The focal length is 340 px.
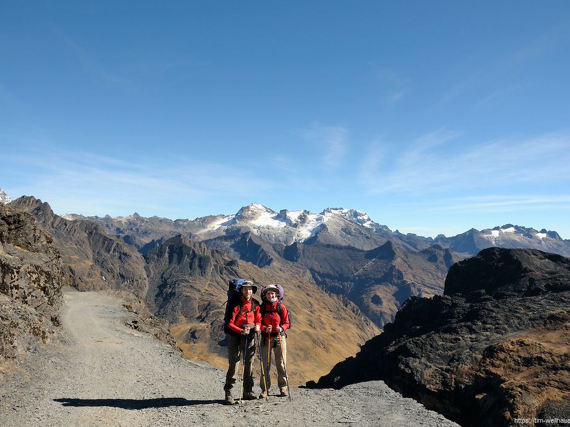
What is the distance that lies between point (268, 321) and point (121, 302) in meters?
41.1

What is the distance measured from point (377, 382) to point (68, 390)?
13.4 m

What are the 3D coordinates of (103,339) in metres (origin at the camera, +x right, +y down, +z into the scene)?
(-12.84, 8.93, 23.43)

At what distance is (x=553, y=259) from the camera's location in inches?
2416

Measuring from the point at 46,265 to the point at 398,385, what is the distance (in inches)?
1264

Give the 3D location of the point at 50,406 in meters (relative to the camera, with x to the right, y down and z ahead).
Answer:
(-7.62, 6.28, 10.70)

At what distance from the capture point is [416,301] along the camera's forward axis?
56946mm

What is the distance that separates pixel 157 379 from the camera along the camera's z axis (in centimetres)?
1517

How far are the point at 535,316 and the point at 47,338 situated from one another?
43.4 meters

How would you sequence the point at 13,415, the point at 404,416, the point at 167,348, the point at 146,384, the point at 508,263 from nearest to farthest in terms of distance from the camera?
the point at 13,415, the point at 404,416, the point at 146,384, the point at 167,348, the point at 508,263

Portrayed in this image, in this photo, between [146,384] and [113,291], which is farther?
[113,291]

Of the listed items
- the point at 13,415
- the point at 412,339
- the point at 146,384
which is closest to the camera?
the point at 13,415

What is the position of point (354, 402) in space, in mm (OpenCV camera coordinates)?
(2593, 7091, 12715)

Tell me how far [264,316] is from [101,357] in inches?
529

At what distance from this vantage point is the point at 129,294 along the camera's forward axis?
6227cm

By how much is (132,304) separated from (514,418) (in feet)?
138

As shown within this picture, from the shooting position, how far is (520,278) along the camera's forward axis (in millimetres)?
53338

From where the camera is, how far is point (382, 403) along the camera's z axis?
1297 centimetres

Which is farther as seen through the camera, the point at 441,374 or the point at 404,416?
the point at 441,374

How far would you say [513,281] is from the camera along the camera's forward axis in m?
54.6

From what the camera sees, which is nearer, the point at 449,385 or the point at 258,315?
the point at 258,315

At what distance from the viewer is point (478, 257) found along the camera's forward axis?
70.6 metres

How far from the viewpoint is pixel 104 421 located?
9.77 meters
